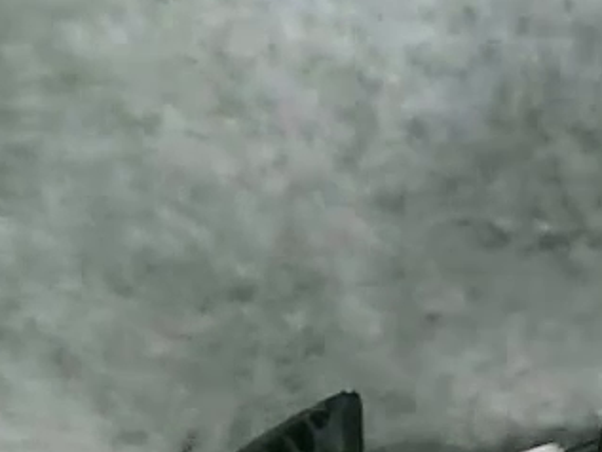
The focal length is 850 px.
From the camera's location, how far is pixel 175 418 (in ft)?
0.502

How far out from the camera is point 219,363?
0.148 m

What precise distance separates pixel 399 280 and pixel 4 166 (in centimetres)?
6.8

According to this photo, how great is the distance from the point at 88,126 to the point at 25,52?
0.048 ft

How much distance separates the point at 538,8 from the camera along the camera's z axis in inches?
4.69

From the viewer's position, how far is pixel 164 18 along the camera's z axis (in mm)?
137

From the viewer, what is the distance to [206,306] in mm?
146

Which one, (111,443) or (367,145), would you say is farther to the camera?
(111,443)

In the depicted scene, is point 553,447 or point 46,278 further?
point 46,278

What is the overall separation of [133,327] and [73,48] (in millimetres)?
46

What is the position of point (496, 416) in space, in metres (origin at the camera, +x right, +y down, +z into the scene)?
(0.031, 0.031, 0.134)

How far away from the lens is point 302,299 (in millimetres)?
140

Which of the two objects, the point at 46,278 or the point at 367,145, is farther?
the point at 46,278

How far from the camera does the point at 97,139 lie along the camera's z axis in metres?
0.145

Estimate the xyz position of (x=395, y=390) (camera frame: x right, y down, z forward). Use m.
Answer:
(0.015, 0.027, 0.139)

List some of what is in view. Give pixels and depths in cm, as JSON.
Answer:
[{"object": "grey felt table", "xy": [92, 116], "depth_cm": 14.4}]

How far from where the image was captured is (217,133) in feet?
0.454
